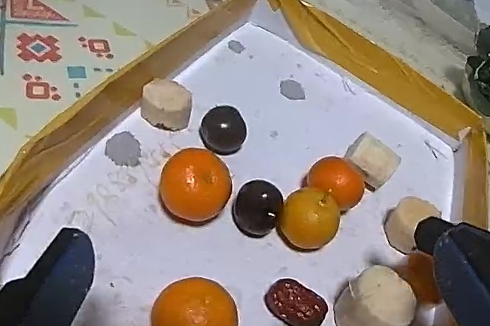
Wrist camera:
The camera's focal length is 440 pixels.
- What's the range from the camera to the dark glossy round fruit @ column 259, row 203?
- 221 millimeters
- How much distance separates the camera from the date @ column 295, row 304?
- 193 millimeters
- narrower than 50 millimeters, the dark glossy round fruit @ column 259, row 203?
- yes
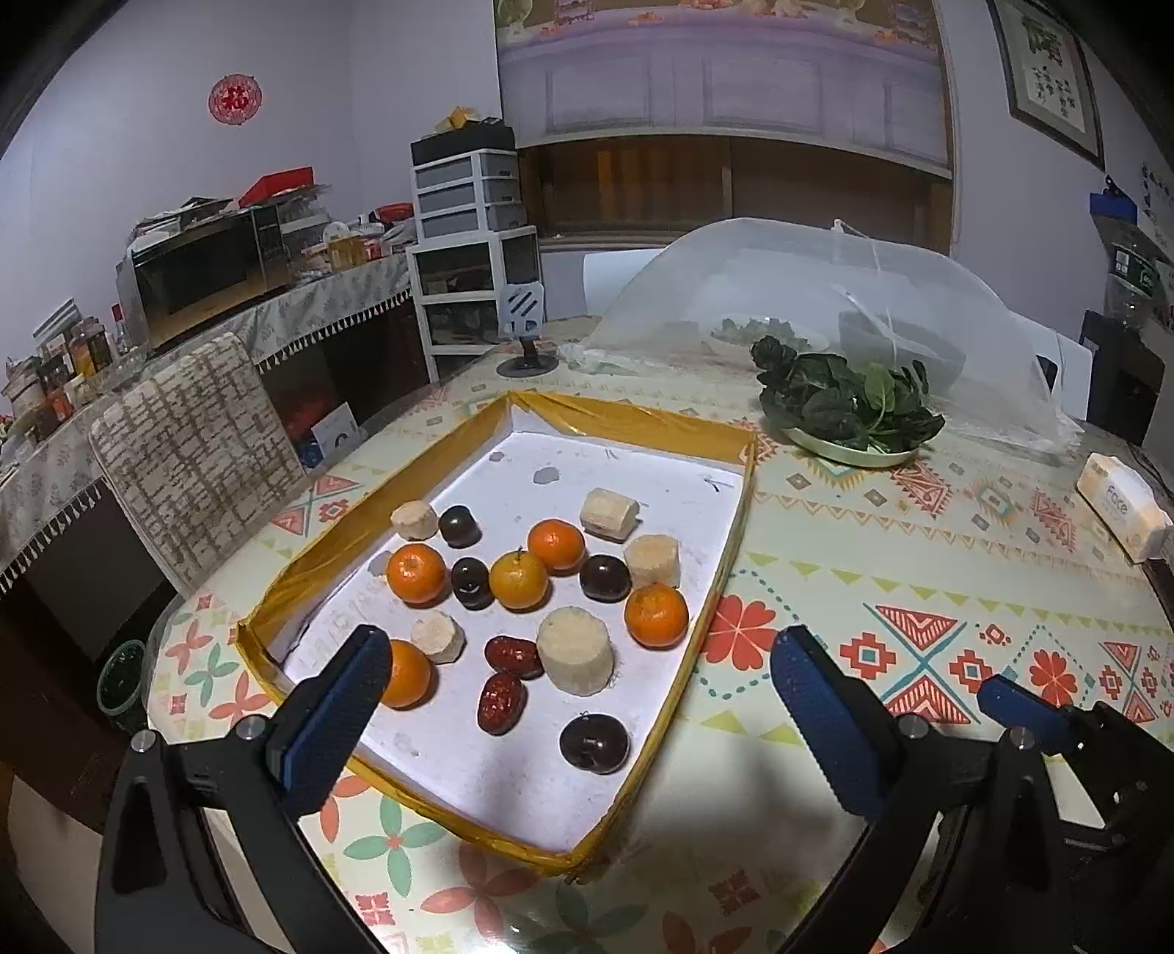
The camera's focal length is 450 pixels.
- What's the range from the camera to the pale cylinder chunk @ column 572, row 641?
- 199 millimeters
- How much distance separates the camera from the red date @ column 503, row 697?
- 192 millimeters
- narrower than 70 millimeters, the pale cylinder chunk @ column 572, row 641?
- yes
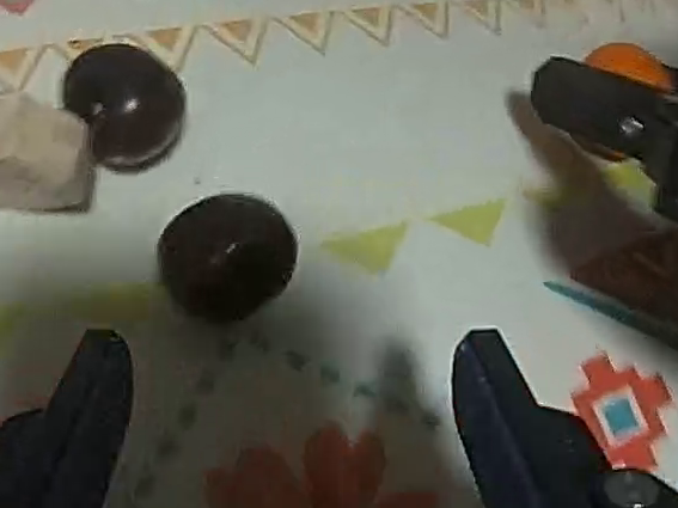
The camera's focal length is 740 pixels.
- What's the range from the camera to the beige cube @ column 25, row 151?
- 135 millimeters
- How much distance separates the camera from the dark glossy round fruit @ column 225, row 254?
- 138 millimeters
